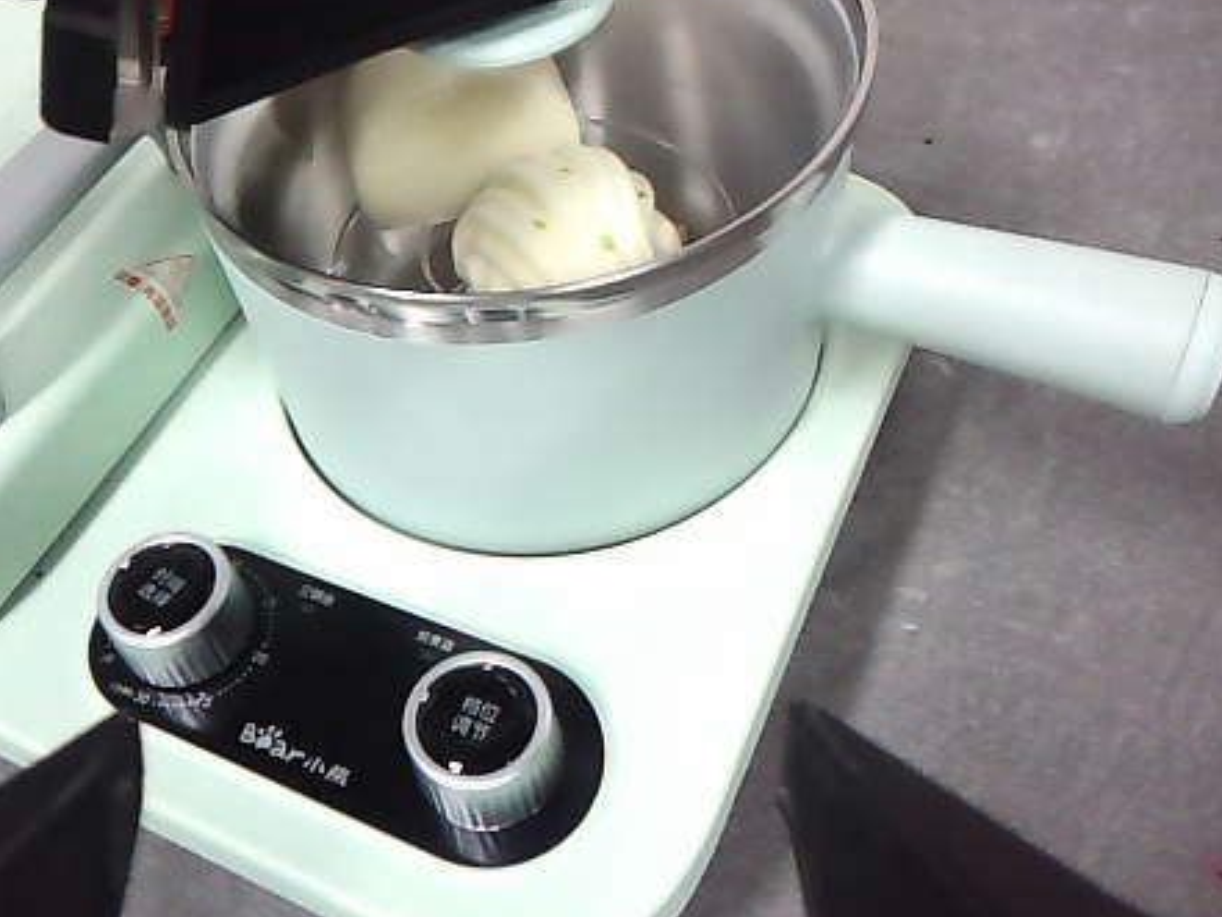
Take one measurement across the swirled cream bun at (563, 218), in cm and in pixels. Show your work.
Real size: about 4.9 cm
Edge pixels: (456, 251), (653, 191)
Apparent size = sqrt((653 - 456)^2 + (251 - 191)^2) = 206 px
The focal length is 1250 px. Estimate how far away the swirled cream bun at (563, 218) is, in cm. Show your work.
Distance = focal length * real size / apparent size = 1250 * 4.9 / 206 = 29.7 cm
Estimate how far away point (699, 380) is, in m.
0.275
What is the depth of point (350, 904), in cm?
26.7
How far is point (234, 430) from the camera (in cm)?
35.4
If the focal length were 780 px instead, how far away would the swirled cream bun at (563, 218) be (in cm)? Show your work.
Distance = focal length * real size / apparent size = 780 * 4.9 / 206 = 18.6 cm
